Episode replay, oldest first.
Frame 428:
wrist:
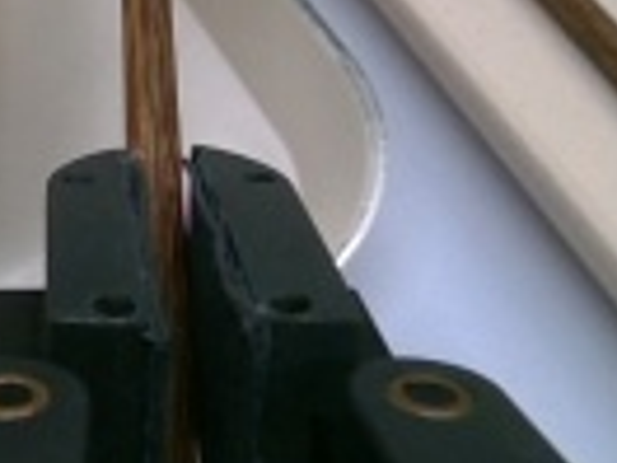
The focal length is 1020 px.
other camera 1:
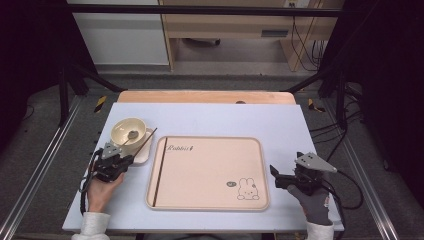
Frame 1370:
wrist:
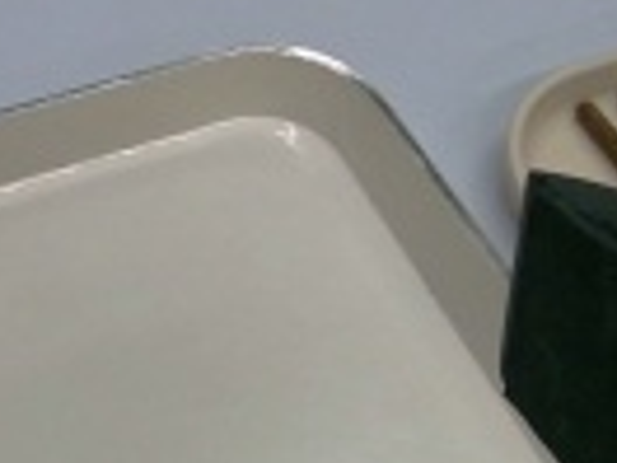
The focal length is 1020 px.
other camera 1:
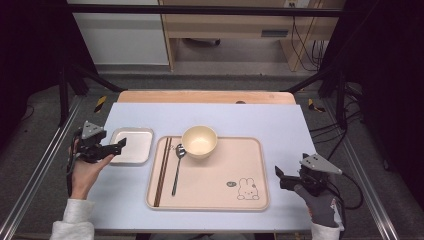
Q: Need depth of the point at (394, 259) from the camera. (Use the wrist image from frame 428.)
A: ~15.7 cm
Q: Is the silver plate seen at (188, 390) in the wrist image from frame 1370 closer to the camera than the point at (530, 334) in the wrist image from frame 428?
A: Nope
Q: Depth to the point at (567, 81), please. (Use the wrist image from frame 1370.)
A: ~26.1 cm
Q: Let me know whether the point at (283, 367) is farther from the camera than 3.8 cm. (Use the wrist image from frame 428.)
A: Yep
